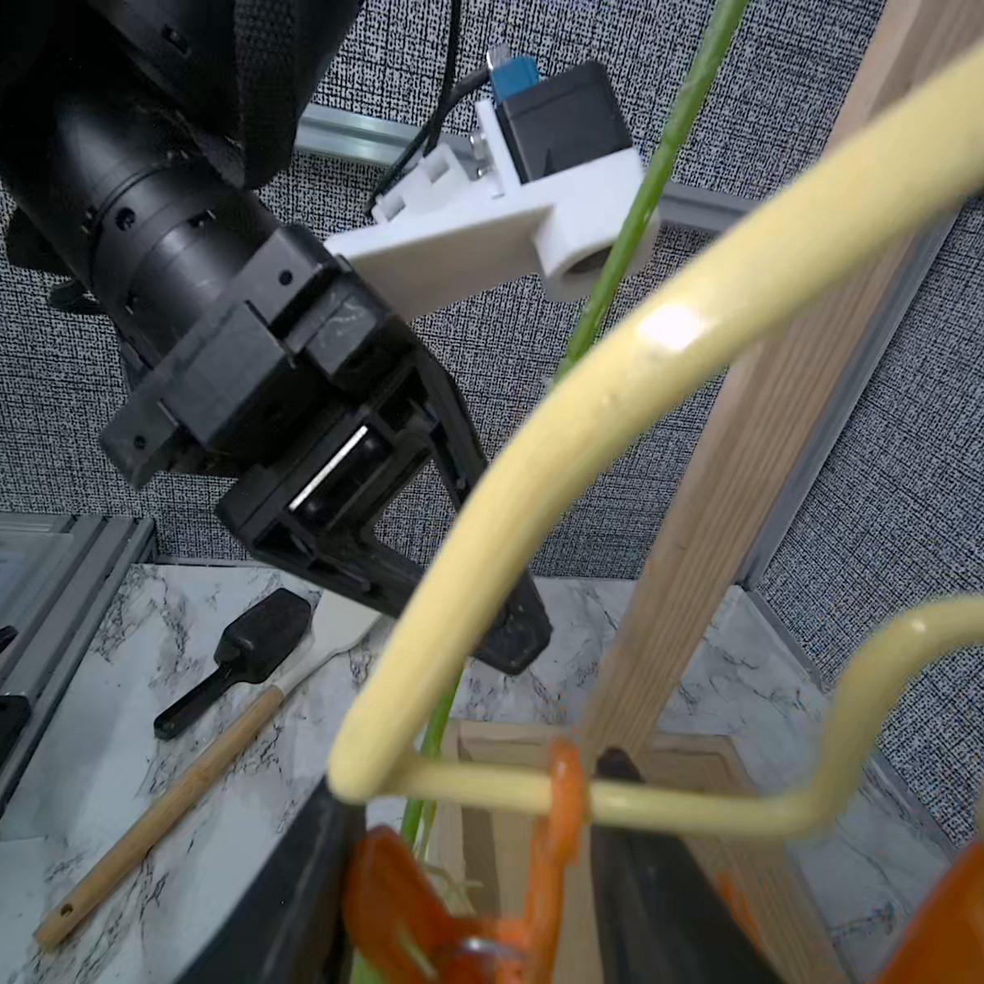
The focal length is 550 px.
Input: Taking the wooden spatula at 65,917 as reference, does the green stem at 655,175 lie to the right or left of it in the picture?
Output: Right
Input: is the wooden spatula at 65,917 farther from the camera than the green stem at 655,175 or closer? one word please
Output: Farther
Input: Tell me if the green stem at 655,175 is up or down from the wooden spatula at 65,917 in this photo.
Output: Up
